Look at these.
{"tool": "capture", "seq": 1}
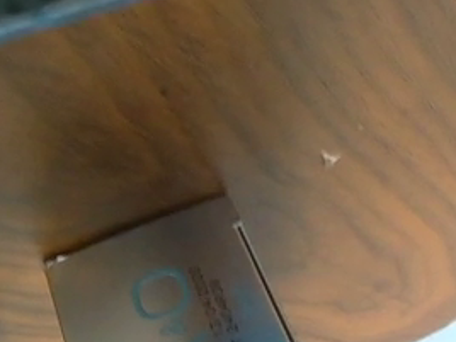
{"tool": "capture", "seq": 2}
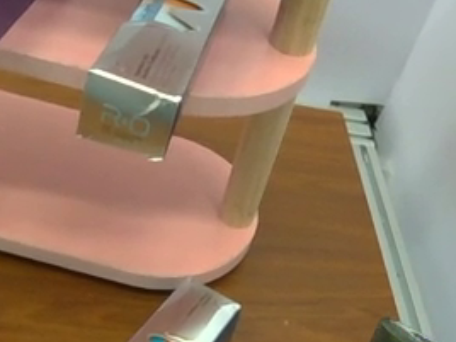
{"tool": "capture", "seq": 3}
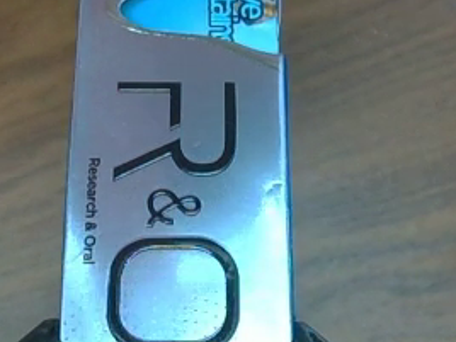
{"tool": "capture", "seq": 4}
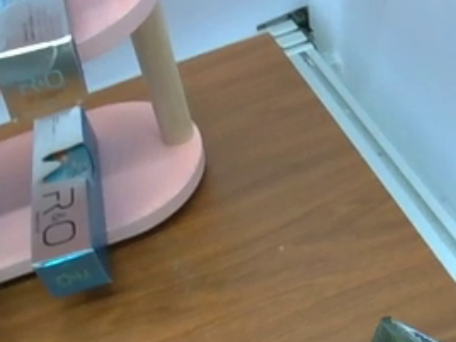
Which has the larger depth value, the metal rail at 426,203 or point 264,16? Point 264,16
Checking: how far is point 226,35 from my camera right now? 0.818 metres
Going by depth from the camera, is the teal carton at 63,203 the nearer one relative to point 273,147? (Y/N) Y
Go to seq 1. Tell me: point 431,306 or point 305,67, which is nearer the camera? Point 305,67
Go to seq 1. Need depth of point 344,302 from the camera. 0.204 metres
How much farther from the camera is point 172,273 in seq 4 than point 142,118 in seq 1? 0.432 metres
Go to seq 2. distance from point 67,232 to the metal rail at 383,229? 0.317 metres
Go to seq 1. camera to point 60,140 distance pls 0.105 metres
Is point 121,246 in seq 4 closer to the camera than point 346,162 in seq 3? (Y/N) N
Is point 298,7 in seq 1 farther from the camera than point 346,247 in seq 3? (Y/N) N
